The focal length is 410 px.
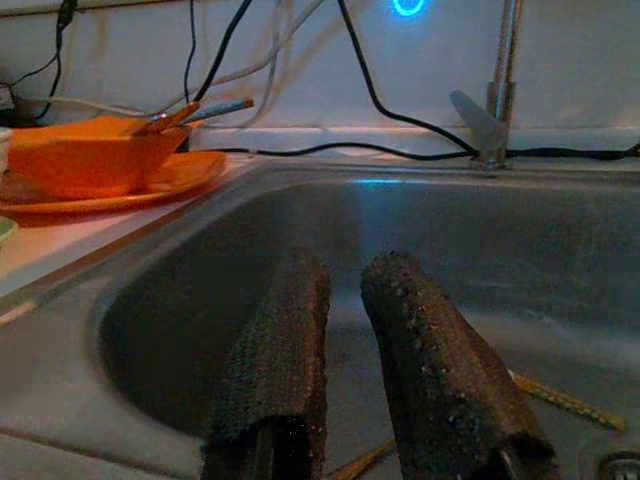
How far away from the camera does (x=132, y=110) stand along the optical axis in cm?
57.2

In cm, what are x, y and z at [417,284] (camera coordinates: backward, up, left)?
(-7.9, -1.0, -2.0)

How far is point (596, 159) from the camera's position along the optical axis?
43.8 centimetres

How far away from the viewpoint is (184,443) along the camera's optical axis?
0.124 meters

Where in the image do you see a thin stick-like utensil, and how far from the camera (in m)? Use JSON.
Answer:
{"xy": [559, 397], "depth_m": 0.371}

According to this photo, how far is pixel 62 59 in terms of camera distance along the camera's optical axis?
0.580m

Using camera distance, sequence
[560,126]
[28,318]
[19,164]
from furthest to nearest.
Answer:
[560,126] → [19,164] → [28,318]

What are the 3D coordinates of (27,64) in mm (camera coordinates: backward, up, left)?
(-599, 256, 440)

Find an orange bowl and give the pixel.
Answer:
(84, 155)

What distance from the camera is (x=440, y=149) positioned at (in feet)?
1.556

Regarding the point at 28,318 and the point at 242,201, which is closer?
the point at 28,318

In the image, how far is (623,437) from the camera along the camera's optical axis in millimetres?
333

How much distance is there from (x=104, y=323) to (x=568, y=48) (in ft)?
1.622

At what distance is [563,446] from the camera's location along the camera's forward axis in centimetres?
33.1

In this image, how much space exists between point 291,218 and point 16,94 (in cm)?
52.7

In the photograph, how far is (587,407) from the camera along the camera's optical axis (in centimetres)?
35.9

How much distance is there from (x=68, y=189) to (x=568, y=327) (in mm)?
500

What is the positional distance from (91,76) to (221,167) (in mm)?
320

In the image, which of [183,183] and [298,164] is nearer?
[183,183]
